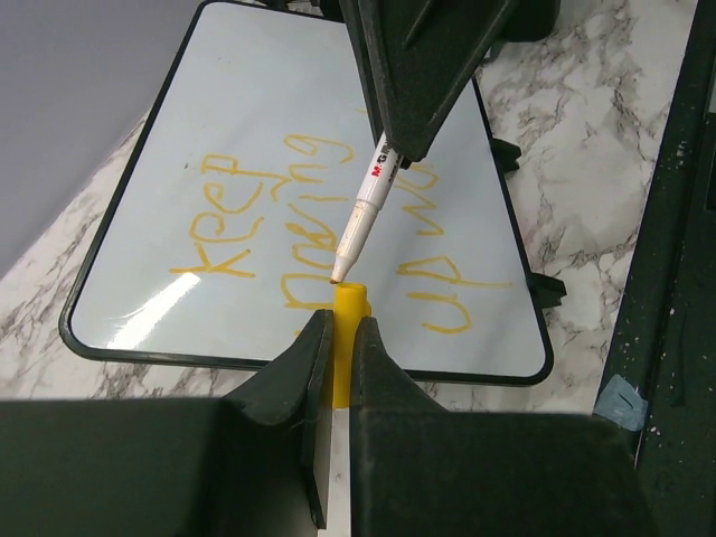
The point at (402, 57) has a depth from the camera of 14.4 cm.
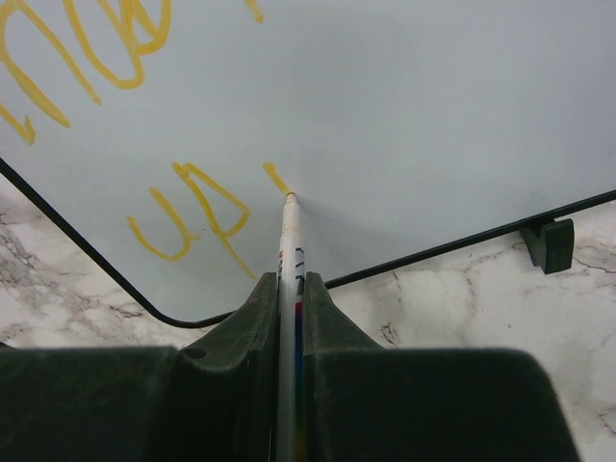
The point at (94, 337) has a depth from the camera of 28.9 cm.
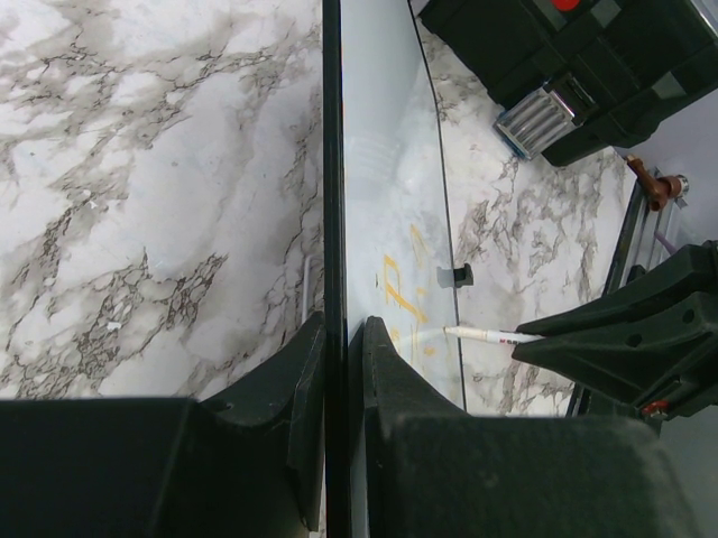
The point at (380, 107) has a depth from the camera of 20.3 cm.
